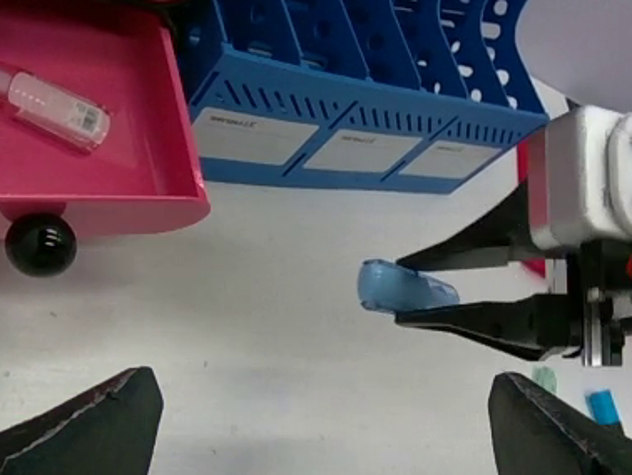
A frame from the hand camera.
Please check if the fingers are aligned to the blue file organizer seen at 351,61 within 0.05 m. Return JSON.

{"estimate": false}

Gripper needs to go left or right to reach the black knob seen at 40,241? Return JSON.

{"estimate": "left"}

Measured only along the gripper's pointing direction, how far away from the fingertips is the black knob seen at 40,241, in meters? Return JSON.

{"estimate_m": 0.126}

